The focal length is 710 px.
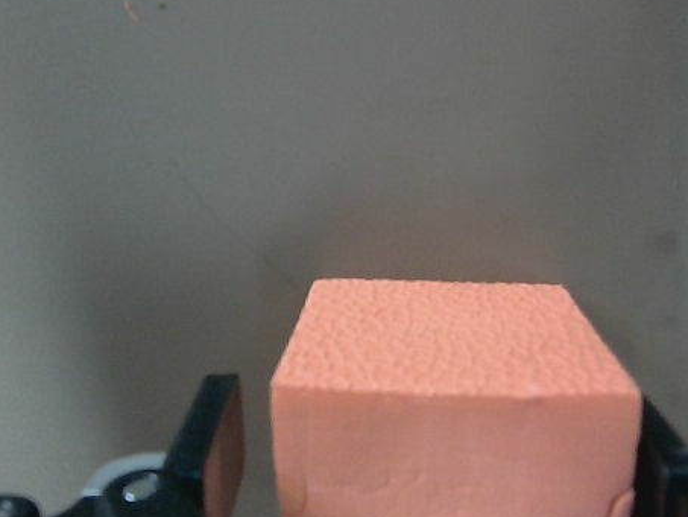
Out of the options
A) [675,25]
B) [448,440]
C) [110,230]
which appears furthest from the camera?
[110,230]

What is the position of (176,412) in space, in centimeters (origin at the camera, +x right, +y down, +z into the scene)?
(-4.4, 4.0, 18.9)

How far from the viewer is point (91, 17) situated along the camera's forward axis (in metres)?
0.164

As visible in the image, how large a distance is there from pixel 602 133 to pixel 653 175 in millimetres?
16

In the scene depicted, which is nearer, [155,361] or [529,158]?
[529,158]

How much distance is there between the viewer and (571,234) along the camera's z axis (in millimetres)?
168

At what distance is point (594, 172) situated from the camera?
0.536 ft

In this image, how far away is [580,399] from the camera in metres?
0.113

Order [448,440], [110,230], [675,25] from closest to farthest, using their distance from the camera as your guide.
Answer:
[448,440]
[675,25]
[110,230]

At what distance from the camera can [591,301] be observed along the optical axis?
0.171 meters

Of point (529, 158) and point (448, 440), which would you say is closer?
point (448, 440)

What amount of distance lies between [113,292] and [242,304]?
0.108 ft

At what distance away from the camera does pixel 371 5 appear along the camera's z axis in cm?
15.8

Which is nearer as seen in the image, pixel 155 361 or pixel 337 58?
pixel 337 58

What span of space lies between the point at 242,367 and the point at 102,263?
0.044 metres

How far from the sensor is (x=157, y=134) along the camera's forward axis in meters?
0.170

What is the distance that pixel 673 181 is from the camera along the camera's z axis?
16.2cm

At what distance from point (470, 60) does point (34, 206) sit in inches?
4.38

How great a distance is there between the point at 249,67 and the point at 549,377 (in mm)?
97

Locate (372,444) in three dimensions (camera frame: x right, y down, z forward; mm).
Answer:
(5, 30, 115)

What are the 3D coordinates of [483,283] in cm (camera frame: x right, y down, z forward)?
(3.4, 0.6, 17.2)

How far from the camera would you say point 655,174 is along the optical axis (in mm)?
162

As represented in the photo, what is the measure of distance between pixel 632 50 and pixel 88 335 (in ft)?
0.488
